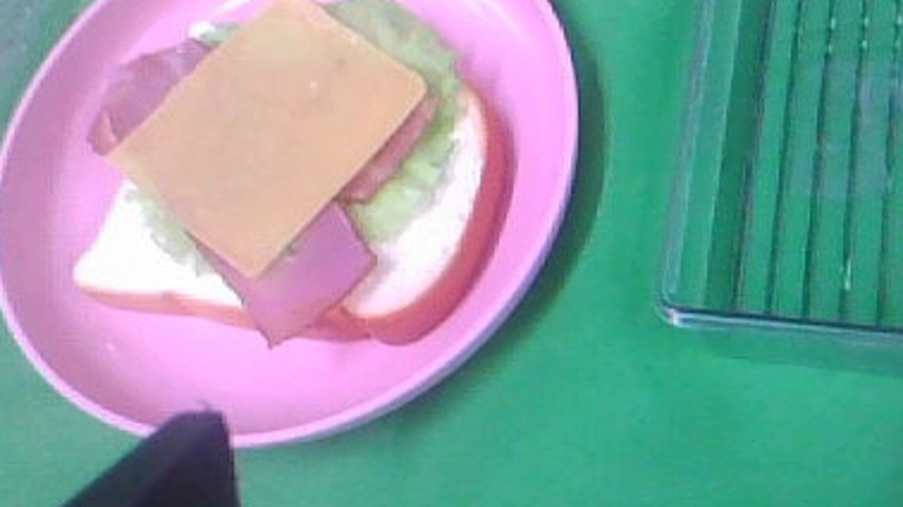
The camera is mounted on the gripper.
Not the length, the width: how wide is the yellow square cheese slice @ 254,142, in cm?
8.6 cm

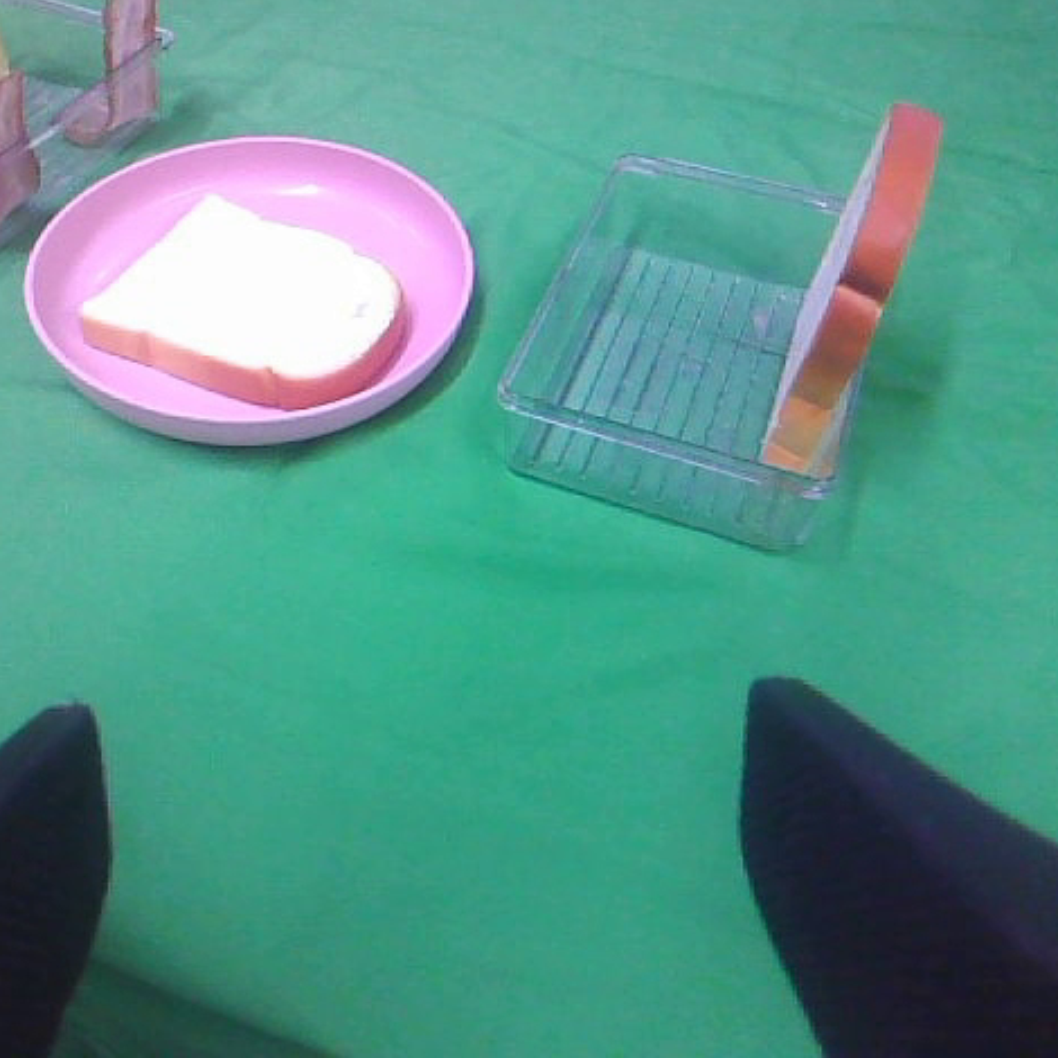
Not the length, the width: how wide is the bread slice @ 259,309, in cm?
12.9 cm

